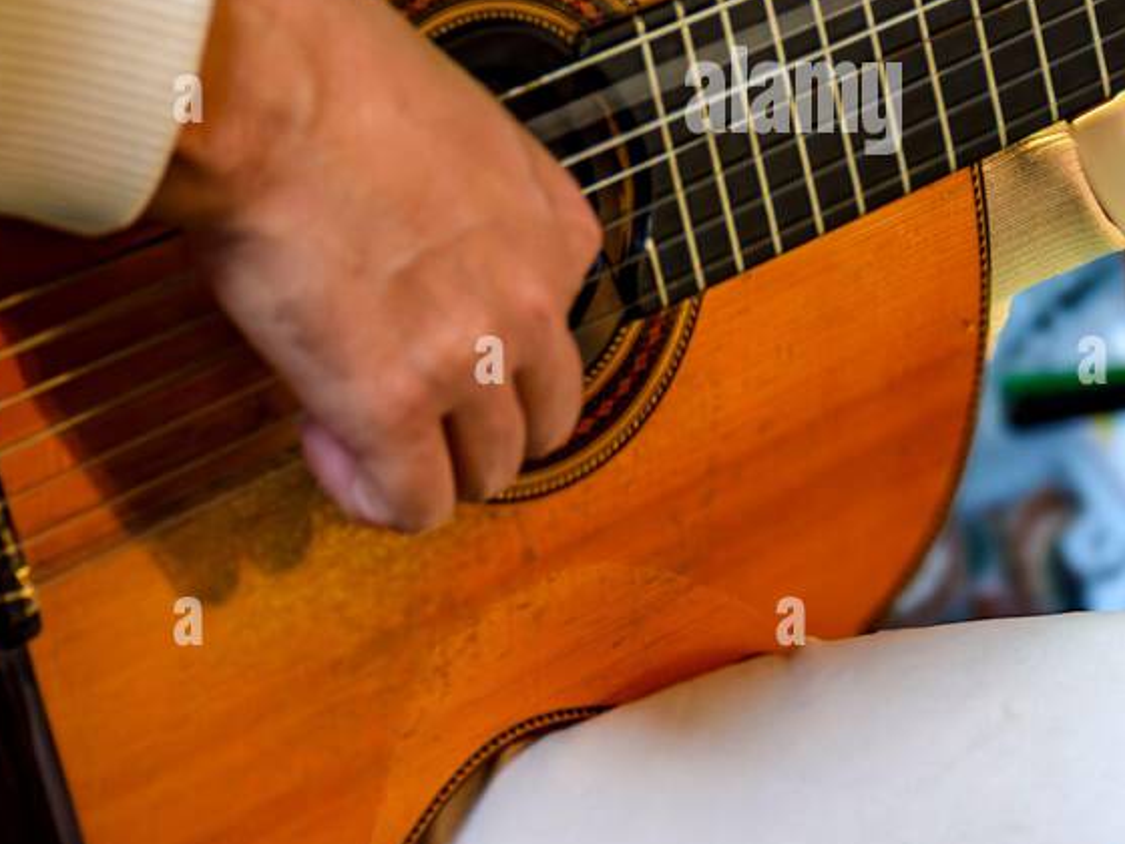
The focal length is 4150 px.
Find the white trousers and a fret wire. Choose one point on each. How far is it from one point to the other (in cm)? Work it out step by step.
White trousers: at (1095, 816), depth ≈ 119.1 cm
Fret wire: at (671, 171), depth ≈ 116.2 cm
Offset across the image ≈ 22.1 cm
Depth offset = 119.1 - 116.2 = 2.9 cm
Straight-line distance = √(offset across the image² + depth offset²) = √(22.1² + 2.9²) = 22.3 cm
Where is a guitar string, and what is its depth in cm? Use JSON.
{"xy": [163, 384], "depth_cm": 109.7}
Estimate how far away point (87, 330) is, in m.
1.085
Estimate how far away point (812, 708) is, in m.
1.203
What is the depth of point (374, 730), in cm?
113.8
